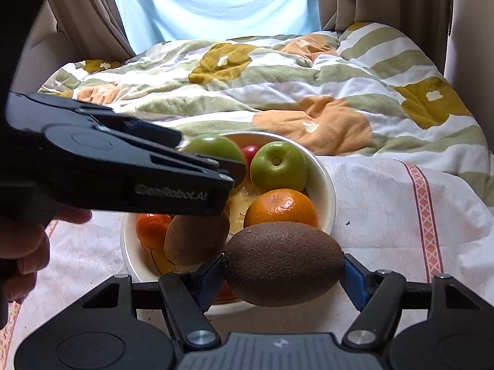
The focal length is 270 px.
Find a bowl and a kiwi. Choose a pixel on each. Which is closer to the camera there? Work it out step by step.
Bowl: at (139, 260), depth ≈ 21.3 cm
Kiwi: at (275, 263), depth ≈ 11.7 cm
Depths: 11.7 < 21.3
Closer: kiwi
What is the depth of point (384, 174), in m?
0.274
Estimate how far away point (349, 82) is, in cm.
68.1
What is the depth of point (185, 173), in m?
0.109
